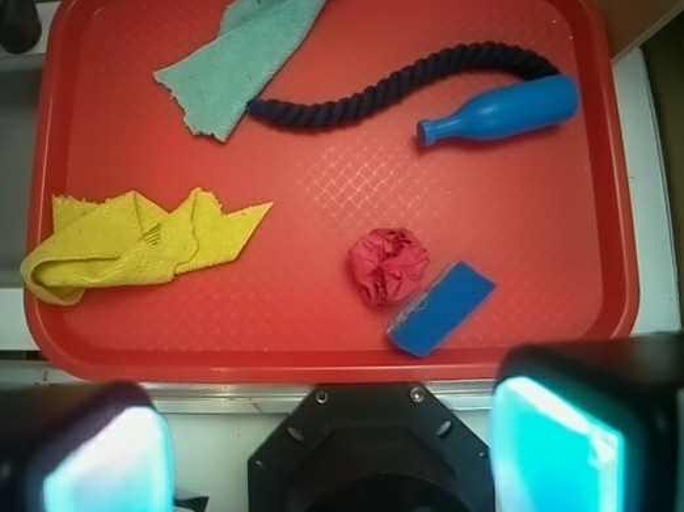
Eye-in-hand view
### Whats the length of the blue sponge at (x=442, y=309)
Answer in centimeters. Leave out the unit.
6.9

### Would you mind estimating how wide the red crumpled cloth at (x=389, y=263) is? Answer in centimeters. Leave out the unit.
4.8

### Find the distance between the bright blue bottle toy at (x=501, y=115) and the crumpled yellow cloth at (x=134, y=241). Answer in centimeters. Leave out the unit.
25.3

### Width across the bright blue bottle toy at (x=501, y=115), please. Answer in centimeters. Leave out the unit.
3.2

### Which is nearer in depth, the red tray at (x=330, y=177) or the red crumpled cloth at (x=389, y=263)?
red crumpled cloth

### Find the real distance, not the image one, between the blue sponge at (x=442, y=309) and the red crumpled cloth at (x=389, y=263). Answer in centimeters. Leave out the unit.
4.7

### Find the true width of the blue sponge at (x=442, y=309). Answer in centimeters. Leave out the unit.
3.1

